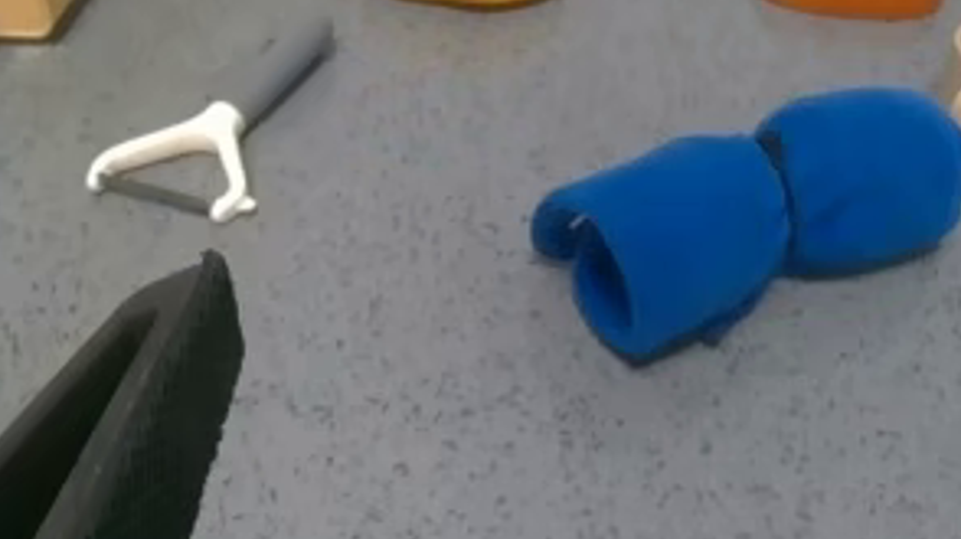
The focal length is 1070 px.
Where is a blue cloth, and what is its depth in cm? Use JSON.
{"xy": [812, 197], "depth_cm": 36.8}
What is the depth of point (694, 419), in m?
0.35
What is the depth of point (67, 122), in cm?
45.6
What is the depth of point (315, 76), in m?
0.49
